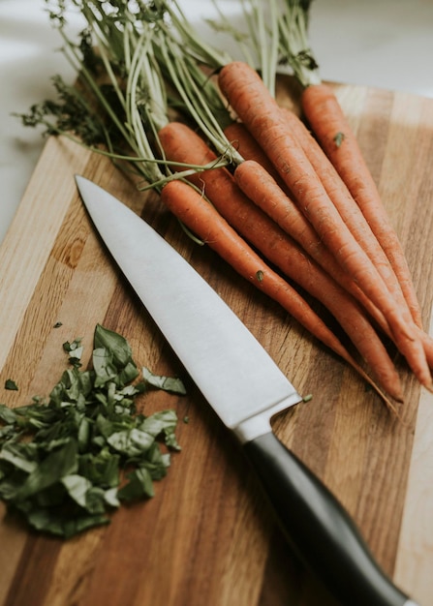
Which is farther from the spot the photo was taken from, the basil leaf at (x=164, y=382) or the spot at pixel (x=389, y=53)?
The spot at pixel (x=389, y=53)

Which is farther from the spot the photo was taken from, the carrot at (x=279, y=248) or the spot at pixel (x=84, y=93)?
The spot at pixel (x=84, y=93)

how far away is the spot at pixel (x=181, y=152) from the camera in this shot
496 mm

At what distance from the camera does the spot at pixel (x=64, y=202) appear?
498 mm

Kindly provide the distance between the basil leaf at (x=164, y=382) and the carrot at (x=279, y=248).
95 mm

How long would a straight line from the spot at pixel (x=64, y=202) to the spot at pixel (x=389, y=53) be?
239 mm

